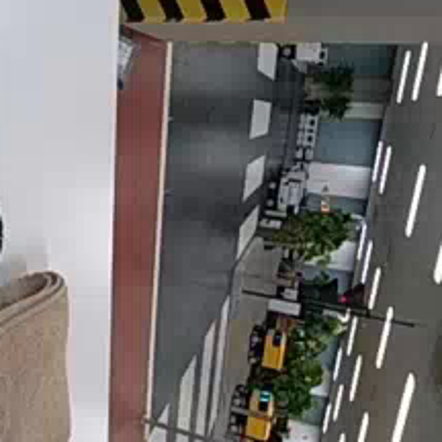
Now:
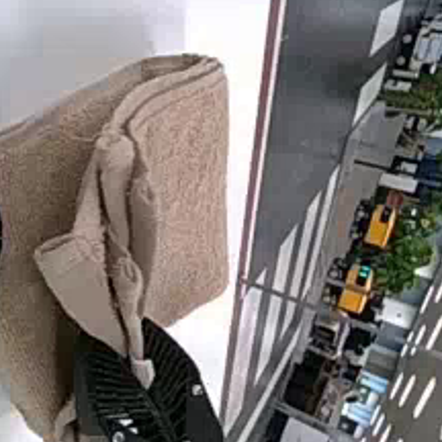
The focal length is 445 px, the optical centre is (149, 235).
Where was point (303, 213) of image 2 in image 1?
[201, 344]
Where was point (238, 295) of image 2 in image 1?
[141, 437]
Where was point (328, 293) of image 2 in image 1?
[234, 422]
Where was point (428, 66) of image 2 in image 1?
[292, 207]
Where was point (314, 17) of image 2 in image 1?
[191, 172]
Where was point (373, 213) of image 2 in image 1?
[266, 338]
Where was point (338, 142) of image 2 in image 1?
[226, 274]
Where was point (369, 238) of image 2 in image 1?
[265, 362]
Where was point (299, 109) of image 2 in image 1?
[186, 249]
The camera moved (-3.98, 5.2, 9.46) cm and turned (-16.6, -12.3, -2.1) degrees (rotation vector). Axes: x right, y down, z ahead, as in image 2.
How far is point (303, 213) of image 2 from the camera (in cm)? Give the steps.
Match in image 1: (201, 344)
Lens distortion: small
With the camera's turn undone = (201, 344) rotated by (16.6, 12.3, 2.1) degrees = (298, 218)
Parallax in x = 298 − 303 = -5 px, too small to triangulate
Estimated depth ≈ 510.3 cm
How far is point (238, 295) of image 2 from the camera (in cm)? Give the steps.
Match in image 1: (141, 437)
Lens distortion: small
With the camera's turn undone = (141, 437) rotated by (16.6, 12.3, 2.1) degrees = (230, 299)
Parallax in x = 230 − 238 = -8 px, too small to triangulate
Estimated depth ≈ 371.0 cm
